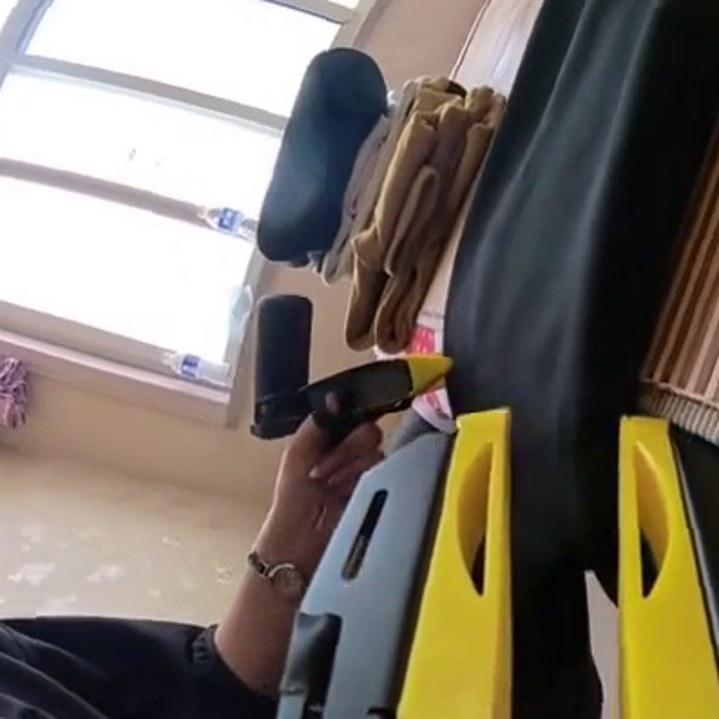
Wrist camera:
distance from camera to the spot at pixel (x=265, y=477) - 1.59 meters
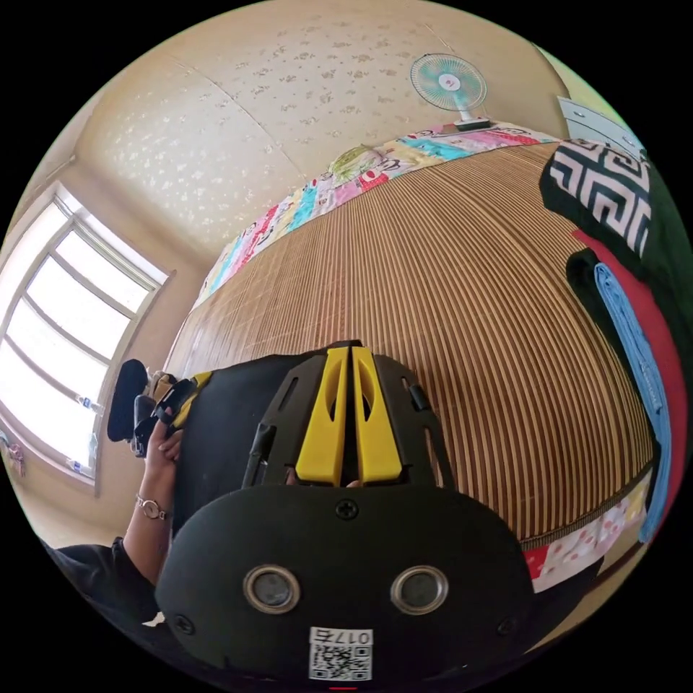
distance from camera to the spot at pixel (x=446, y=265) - 0.24 meters
